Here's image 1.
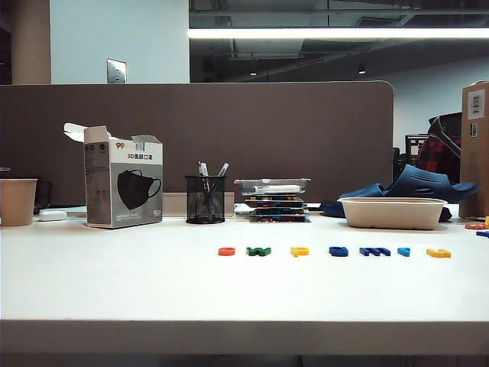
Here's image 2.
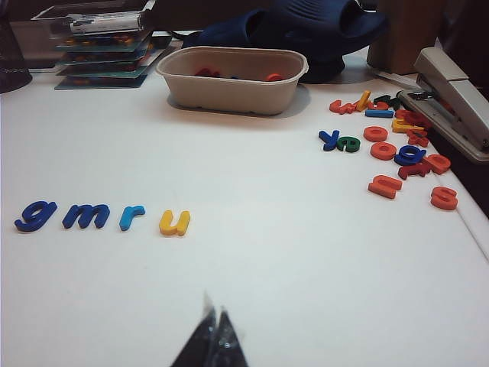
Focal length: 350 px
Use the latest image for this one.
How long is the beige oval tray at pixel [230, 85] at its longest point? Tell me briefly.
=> 0.163 m or so.
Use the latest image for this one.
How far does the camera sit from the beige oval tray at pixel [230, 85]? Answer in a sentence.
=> It's 0.404 m away.
